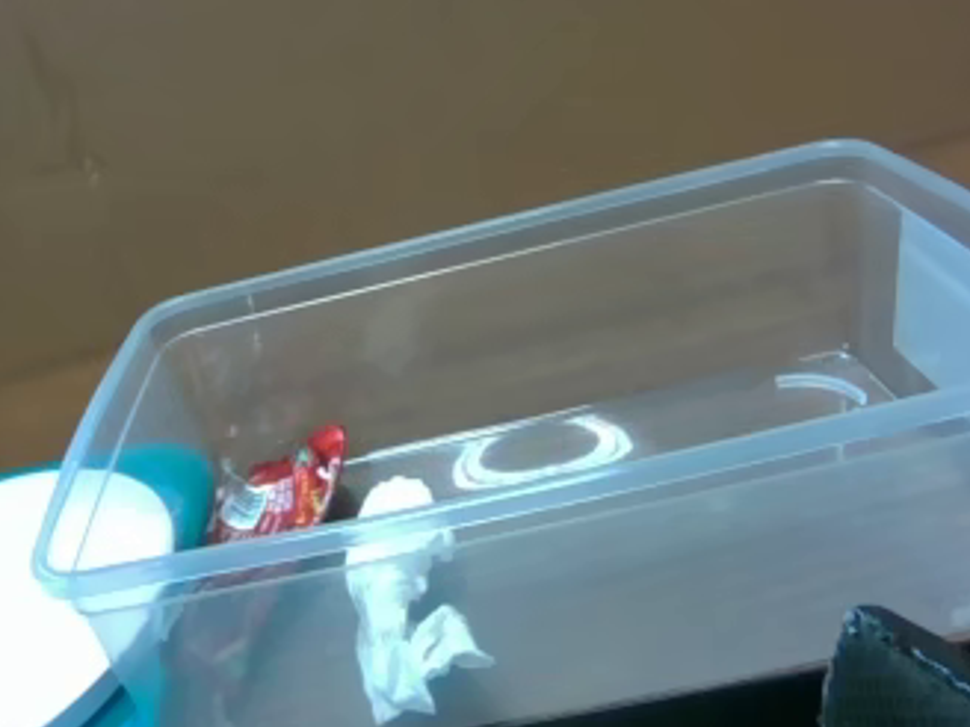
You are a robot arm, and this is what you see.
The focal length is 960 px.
Prompt: What's the distance between the gripper's fingertips and the white tissue? In inches, please.
Response: approximately 8.1 in

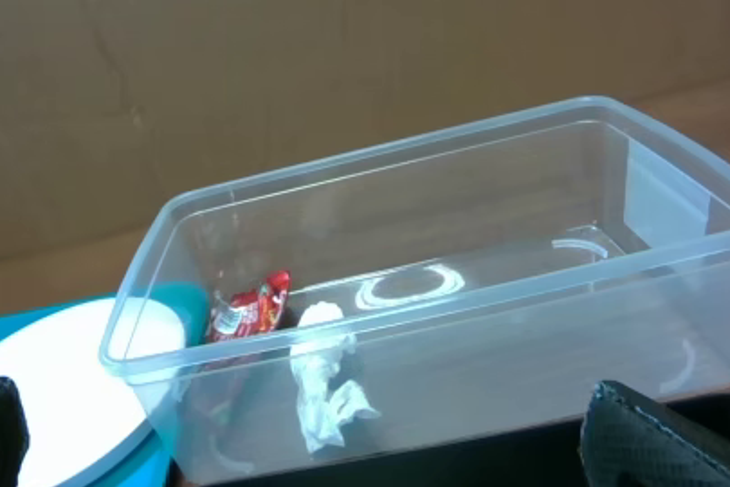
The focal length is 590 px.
Prompt: What's the distance between the gripper's fingertips and the white tissue? In inches, please.
Response: approximately 8.2 in

